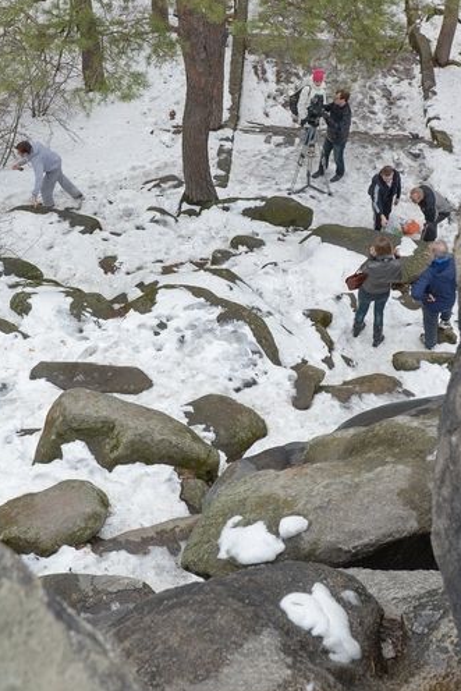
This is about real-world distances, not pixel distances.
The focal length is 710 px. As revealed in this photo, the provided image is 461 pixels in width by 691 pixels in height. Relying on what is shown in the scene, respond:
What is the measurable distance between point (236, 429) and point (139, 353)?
1469 millimetres

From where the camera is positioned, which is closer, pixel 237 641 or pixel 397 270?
pixel 237 641

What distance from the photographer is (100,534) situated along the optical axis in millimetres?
5319

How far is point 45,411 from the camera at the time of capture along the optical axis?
657 cm

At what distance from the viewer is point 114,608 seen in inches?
170

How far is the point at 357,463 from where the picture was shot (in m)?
5.06

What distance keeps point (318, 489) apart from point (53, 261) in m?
6.32

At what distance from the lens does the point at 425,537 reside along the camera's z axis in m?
4.47

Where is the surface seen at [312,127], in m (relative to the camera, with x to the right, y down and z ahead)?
(1.38, -3.67, 11.72)

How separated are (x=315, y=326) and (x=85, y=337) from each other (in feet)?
9.17

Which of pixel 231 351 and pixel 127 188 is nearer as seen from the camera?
pixel 231 351

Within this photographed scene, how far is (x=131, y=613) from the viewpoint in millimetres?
3500

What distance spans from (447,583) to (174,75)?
1463 centimetres

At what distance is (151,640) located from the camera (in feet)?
10.4

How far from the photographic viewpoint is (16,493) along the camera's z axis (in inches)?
220

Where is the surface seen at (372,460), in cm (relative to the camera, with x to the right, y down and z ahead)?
(99, 80, 505)

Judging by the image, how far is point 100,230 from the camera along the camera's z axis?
10589 millimetres

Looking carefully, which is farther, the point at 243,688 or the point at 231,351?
the point at 231,351

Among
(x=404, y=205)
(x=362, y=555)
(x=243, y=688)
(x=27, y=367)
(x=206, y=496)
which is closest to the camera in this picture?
(x=243, y=688)

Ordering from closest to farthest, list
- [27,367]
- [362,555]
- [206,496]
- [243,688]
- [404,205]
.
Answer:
[243,688] < [362,555] < [206,496] < [27,367] < [404,205]

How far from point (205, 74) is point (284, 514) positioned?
7.50 meters

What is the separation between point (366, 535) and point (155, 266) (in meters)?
6.33

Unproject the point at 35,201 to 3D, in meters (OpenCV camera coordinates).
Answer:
(-3.07, -2.27, 10.84)
